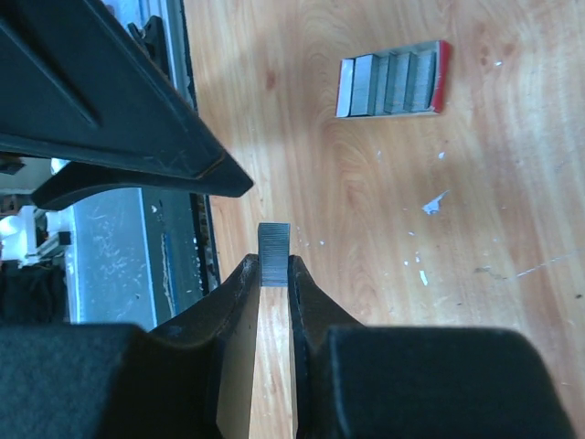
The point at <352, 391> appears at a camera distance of 30 mm.
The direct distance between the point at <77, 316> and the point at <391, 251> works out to 722 mm.
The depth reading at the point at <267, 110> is 301 mm.
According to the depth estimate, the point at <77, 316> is 715 mm from the camera.
